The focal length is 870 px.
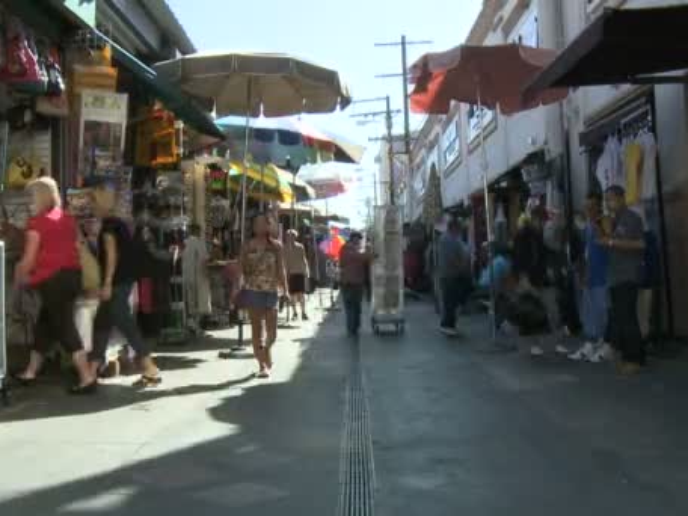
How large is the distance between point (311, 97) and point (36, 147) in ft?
12.1

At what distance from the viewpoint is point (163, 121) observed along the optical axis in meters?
11.4

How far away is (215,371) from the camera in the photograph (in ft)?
29.7

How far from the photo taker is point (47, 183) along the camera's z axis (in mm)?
7246

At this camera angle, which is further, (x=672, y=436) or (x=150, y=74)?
(x=150, y=74)

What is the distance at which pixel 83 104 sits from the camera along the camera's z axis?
29.1ft

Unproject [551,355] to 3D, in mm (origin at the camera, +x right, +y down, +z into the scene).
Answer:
(2364, 1109, 9791)

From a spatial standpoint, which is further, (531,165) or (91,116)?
(531,165)

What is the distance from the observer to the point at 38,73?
7.75 metres

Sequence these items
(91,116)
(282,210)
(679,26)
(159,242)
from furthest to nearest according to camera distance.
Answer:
(282,210), (159,242), (91,116), (679,26)

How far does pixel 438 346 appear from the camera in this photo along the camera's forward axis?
11.2 m

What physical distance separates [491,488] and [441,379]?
3672 millimetres

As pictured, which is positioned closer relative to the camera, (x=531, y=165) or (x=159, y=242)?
(x=159, y=242)

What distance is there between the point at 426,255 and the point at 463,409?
1788cm

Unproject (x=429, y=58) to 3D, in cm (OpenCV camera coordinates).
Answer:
(99, -231, 999)

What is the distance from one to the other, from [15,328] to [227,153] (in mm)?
9179

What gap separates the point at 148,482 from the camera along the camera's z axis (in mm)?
4786

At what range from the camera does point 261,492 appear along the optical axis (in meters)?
4.55

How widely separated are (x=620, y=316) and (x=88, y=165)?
5.63 m

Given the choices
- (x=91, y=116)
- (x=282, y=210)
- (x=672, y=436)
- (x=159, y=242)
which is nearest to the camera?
(x=672, y=436)

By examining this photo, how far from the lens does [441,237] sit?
1292 cm

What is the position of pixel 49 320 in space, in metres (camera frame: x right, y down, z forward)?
(-2.50, 0.53, 7.44)

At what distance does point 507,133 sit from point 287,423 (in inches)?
553
